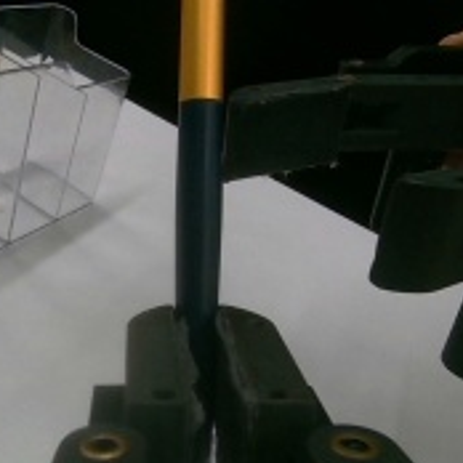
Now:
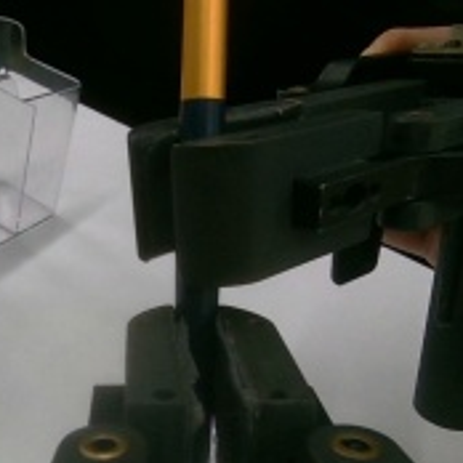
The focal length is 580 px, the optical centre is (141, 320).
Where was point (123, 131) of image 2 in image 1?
[167, 128]
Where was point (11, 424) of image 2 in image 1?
[49, 405]
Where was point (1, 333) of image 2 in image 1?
[39, 316]
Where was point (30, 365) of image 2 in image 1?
[67, 349]
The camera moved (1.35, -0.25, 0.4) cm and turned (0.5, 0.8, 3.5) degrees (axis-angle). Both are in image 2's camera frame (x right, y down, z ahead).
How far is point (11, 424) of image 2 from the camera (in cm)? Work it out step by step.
In image 1: (49, 405)
Lens distortion: small
Without the rotation = (49, 405) rotated by (-0.5, -0.8, -3.5) degrees = (46, 416)
Parallax in x = 46 - 11 = 35 px
Pixels from centre = 46 - 141 = -95 px
Depth = (focal length × move right - pixels from centre × move ahead) / parallax = (580 × 1.35 - (-95) × 0.4) / 35 = (783 - (-38)) / 35 = 821 / 35 = 23.5 cm
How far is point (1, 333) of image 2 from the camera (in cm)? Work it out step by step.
In image 1: (39, 316)
Lens distortion: small
Without the rotation = (39, 316) rotated by (-0.5, -0.8, -3.5) degrees = (31, 328)
Parallax in x = 31 - 1 = 30 px
Pixels from centre = 31 - 141 = -110 px
Depth = (focal length × move right - pixels from centre × move ahead) / parallax = (580 × 1.35 - (-110) × 0.4) / 30 = (783 - (-44)) / 30 = 827 / 30 = 27.6 cm
